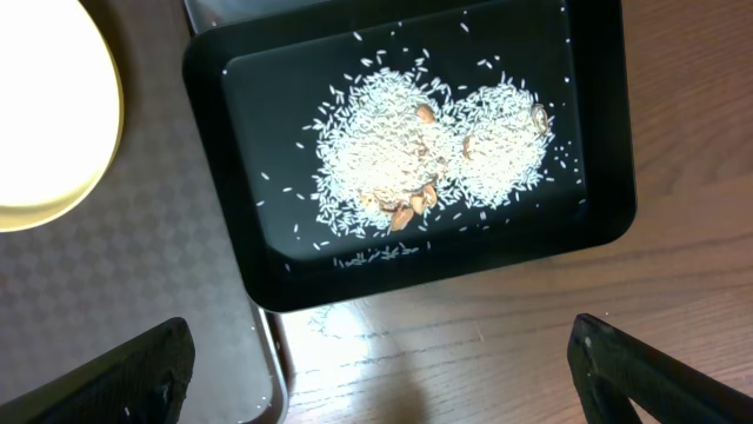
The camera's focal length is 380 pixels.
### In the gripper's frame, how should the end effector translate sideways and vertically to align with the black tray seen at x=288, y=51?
Left: 6.0 cm; up: 6.2 cm

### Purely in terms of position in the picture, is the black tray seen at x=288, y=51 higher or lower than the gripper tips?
Higher

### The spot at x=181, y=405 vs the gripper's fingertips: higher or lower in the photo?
Lower

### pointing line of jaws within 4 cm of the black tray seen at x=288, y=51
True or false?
False

